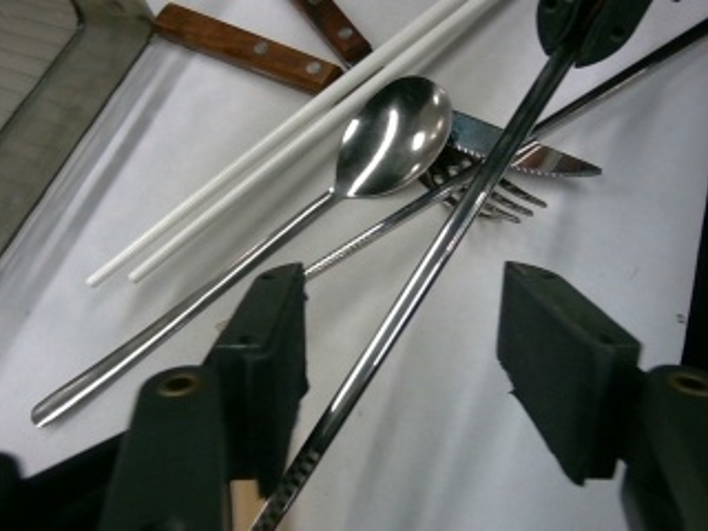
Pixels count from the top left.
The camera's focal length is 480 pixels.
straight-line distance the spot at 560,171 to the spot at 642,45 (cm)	7.7
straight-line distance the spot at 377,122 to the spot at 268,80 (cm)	6.8
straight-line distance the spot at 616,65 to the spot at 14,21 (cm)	22.5
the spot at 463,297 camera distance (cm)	16.3
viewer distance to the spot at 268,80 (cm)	21.2
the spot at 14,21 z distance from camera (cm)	16.9
